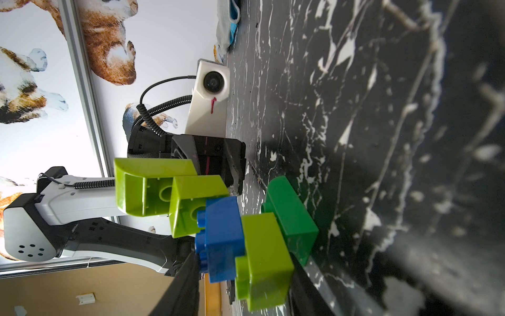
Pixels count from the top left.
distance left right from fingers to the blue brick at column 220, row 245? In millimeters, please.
11 millimeters left

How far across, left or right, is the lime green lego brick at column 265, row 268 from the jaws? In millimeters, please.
7 millimeters right

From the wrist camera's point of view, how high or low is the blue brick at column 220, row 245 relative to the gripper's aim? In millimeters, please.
24 millimeters up

